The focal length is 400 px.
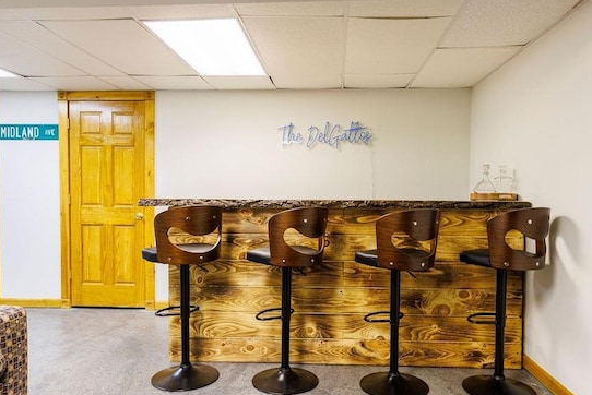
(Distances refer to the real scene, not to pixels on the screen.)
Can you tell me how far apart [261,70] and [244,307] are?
2227mm

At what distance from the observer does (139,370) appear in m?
2.95

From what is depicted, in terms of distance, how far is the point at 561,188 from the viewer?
252cm

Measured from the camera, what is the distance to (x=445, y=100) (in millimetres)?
4370

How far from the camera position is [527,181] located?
3.00 m

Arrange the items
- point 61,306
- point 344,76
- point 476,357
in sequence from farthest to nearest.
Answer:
point 61,306 → point 344,76 → point 476,357

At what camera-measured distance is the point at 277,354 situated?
3.01 m

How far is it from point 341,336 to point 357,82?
2583 mm

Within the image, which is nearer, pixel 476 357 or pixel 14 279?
pixel 476 357

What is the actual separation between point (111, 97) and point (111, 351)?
9.31ft

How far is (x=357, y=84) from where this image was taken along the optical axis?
426 cm

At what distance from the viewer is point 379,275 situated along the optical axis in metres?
2.94

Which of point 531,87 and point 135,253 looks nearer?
point 531,87

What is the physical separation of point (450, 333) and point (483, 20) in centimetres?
223

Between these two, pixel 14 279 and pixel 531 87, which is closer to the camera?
pixel 531 87

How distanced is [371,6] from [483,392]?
2.59 meters

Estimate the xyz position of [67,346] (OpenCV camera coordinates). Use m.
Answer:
(-1.96, 1.28, 3.45)

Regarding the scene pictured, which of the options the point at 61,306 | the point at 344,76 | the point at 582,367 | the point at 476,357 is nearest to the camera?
the point at 582,367

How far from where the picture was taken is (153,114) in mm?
4644

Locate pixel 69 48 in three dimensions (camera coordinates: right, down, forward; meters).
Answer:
(-1.85, -1.22, 3.37)

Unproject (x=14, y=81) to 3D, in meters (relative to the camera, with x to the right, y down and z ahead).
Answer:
(-2.95, -1.22, 4.34)

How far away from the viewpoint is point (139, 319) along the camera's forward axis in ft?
14.0

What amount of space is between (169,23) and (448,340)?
3.08 metres
